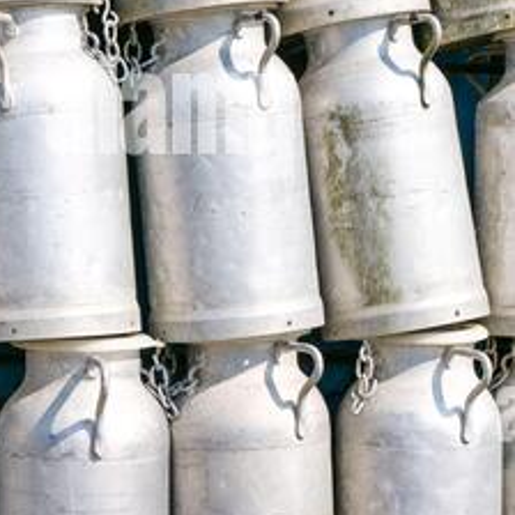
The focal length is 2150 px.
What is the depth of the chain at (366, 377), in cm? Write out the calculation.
Edges: (368, 341), (357, 414)
Real span ≈ 16.0 cm
Span in the image = sqrt((368 - 357)^2 + (414 - 341)^2) = 74 px
Distance from the camera = focal length * real span / span in the image = 2150 * 16.0 / 74 = 464.9 cm
